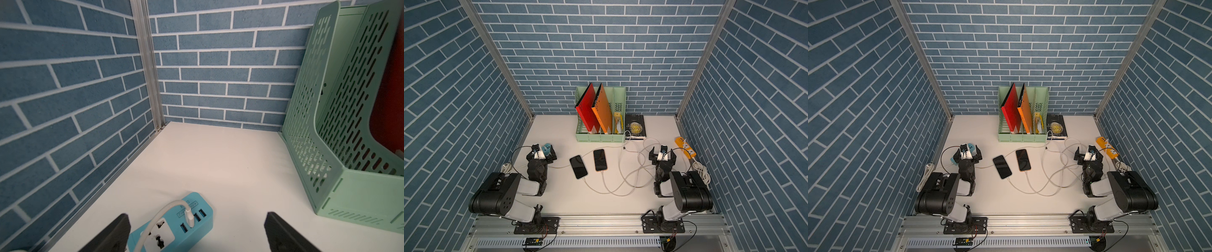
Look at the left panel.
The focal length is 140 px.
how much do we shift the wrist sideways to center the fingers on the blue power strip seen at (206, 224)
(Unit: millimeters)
12 millimeters right
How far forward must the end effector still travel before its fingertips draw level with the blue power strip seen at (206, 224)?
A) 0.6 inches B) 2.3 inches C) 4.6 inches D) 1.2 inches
B
